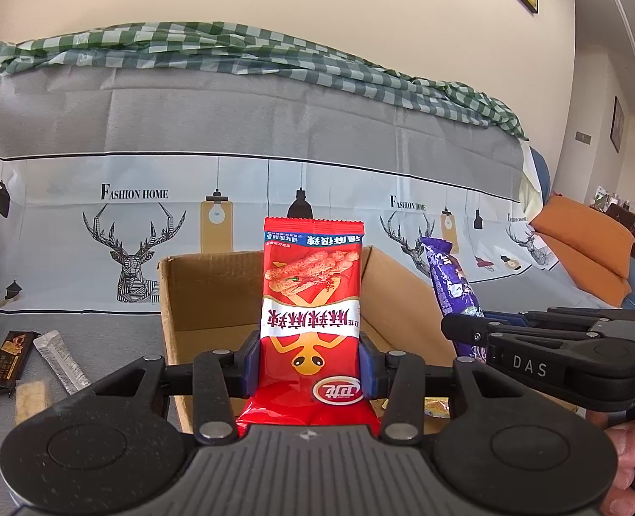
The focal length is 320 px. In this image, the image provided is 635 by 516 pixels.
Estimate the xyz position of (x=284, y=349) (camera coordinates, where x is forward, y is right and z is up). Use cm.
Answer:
(13.4, -1.4, -4.0)

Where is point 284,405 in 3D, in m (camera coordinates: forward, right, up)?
(0.120, -0.013, -0.061)

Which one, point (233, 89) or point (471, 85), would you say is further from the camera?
point (471, 85)

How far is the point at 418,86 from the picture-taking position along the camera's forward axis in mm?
729

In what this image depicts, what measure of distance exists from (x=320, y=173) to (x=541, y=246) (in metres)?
0.908

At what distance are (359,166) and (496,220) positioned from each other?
60.5 centimetres

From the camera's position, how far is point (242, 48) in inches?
19.56

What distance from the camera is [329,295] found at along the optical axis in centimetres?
15.0

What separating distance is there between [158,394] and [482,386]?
9.5cm

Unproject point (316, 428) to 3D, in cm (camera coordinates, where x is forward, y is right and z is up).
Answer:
(6.2, 0.0, -3.7)

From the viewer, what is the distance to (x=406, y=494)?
43 mm

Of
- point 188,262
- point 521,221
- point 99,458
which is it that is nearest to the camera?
point 99,458

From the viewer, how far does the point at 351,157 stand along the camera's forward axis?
26.23 inches

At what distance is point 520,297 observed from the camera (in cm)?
67.0

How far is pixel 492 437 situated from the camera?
53mm

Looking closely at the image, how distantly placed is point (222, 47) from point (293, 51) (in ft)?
0.502

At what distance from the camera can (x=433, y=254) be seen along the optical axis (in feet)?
0.737

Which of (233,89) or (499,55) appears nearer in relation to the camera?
(233,89)

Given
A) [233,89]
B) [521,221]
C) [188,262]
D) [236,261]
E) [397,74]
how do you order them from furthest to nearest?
[521,221], [397,74], [233,89], [236,261], [188,262]

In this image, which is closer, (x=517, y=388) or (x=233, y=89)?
(x=517, y=388)

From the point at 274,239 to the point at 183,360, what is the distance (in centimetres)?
21.8

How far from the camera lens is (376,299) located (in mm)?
429

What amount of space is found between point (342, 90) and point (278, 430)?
703mm
